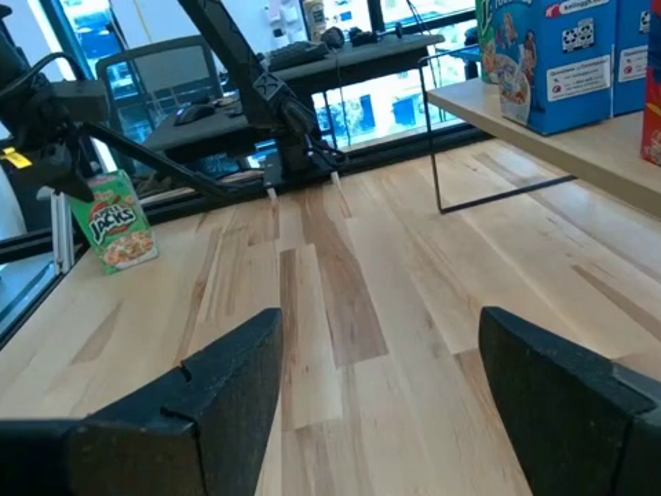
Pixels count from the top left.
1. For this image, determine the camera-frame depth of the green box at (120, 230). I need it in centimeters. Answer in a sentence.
The distance from the camera to the green box at (120, 230) is 60.0 cm.
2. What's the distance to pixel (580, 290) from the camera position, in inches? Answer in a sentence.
The distance from the camera to pixel (580, 290) is 14.3 in.
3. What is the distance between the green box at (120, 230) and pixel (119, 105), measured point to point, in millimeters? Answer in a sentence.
The vector from the green box at (120, 230) to pixel (119, 105) has a length of 1290 mm.
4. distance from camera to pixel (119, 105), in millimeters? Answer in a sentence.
From the lens, pixel (119, 105) is about 1674 mm away.
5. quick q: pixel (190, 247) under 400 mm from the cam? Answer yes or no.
no
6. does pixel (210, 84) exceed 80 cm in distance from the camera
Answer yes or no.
yes
